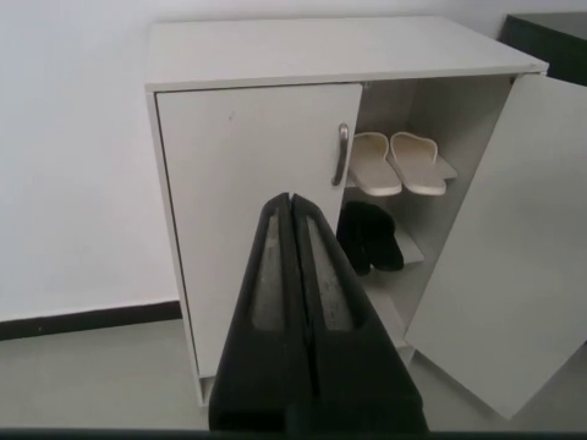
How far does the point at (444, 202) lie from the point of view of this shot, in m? Its depth is about 0.767 m.
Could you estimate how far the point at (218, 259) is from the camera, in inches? Depth: 23.4 in.
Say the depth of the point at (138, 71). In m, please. Estimated at 0.664 m.
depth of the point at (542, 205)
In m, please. It's about 0.609 m away.
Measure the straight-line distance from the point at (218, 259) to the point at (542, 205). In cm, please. Around 48.1 cm.
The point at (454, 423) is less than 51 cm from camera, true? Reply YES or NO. NO.
